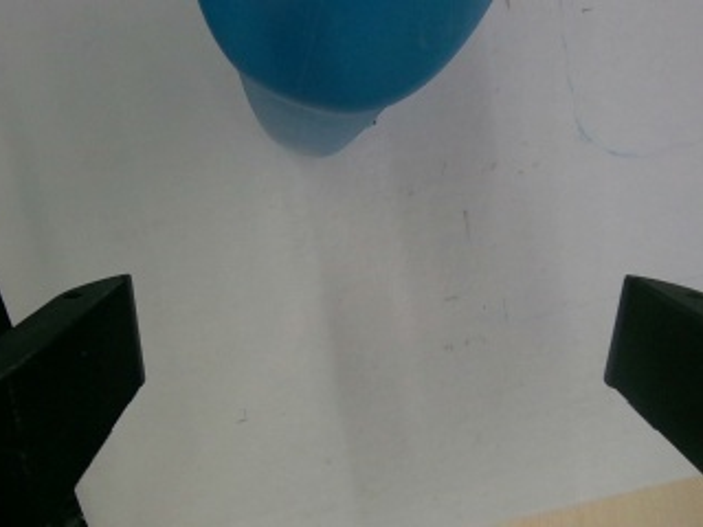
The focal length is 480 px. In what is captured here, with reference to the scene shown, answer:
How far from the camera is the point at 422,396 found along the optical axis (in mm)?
262

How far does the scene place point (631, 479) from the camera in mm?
286

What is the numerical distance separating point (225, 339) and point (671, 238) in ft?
0.792

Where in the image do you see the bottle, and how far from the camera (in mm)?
(341, 55), 75 mm

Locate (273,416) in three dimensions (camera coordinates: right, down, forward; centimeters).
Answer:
(-4.2, 8.2, 25.5)

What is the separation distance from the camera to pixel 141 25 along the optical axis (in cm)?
21.3

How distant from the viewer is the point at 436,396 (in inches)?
10.37

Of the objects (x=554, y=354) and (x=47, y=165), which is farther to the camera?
(x=554, y=354)

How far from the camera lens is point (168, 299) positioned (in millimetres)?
238

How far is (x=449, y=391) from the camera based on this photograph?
0.264 metres

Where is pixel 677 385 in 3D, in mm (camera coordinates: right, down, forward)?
(54, 20, 82)

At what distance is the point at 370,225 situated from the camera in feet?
0.794

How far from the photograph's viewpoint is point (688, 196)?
0.257 m

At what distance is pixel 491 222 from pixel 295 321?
11.3 cm

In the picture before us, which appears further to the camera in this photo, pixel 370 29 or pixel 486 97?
pixel 486 97

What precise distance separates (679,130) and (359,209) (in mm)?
169

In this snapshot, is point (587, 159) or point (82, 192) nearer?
point (82, 192)

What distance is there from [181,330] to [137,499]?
101mm
